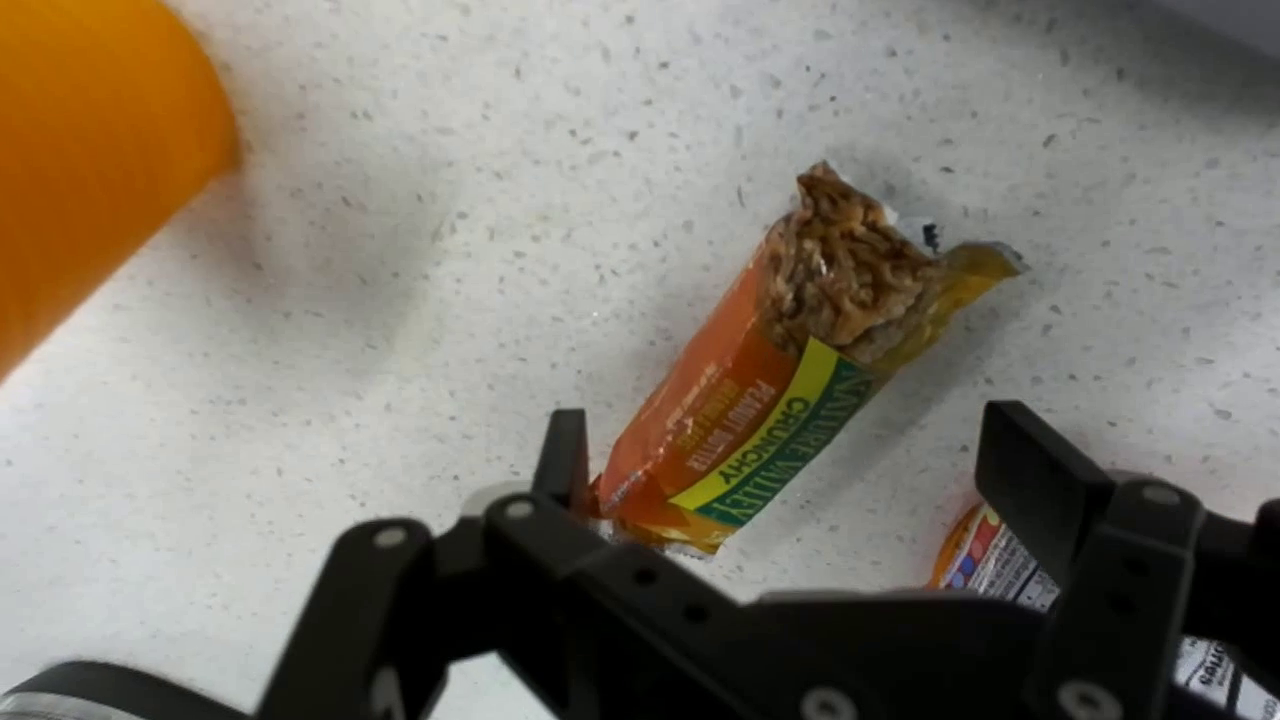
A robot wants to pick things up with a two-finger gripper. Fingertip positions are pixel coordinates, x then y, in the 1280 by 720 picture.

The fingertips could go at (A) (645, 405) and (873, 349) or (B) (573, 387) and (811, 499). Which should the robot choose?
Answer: B

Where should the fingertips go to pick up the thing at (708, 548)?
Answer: [[651, 322], [849, 431]]

